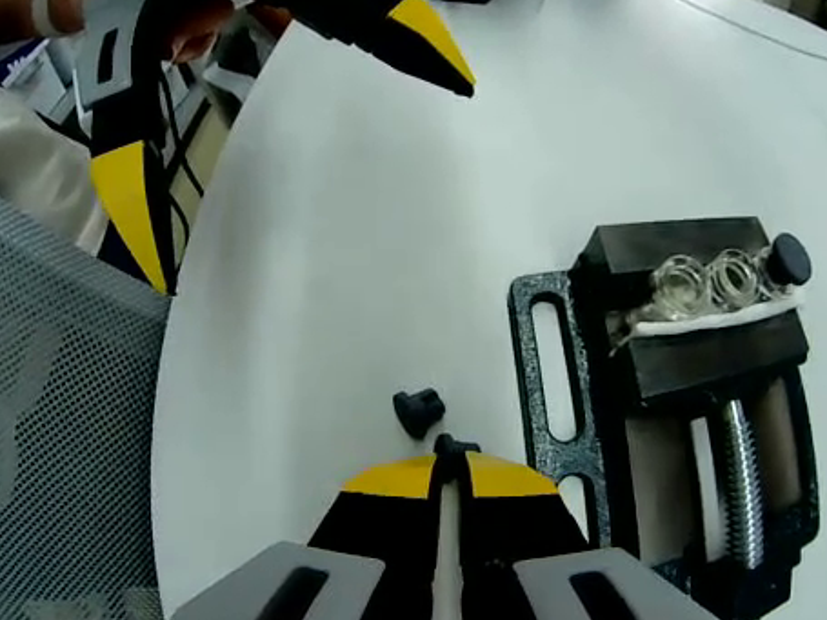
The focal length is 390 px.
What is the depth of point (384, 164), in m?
0.211
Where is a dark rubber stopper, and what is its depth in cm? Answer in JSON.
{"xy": [418, 411], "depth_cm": 13.2}
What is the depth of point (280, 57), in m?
0.307
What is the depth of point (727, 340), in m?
0.099
